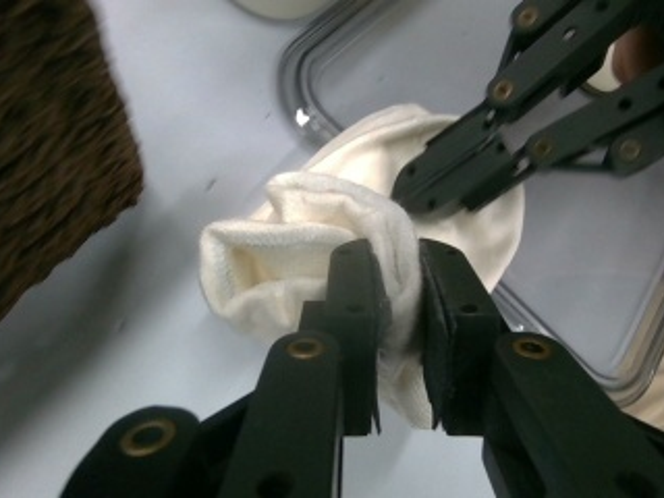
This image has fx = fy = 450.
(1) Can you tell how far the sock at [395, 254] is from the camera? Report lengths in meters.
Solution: About 0.098 meters from the camera.
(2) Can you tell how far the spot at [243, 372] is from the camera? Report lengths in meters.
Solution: About 0.146 meters from the camera.
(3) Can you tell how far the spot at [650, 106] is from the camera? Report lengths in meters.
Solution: About 0.114 meters from the camera.
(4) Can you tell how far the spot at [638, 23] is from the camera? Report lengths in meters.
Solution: About 0.126 meters from the camera.
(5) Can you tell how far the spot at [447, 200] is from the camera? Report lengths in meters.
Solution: About 0.141 meters from the camera.
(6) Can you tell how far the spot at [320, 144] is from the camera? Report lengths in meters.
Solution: About 0.171 meters from the camera.
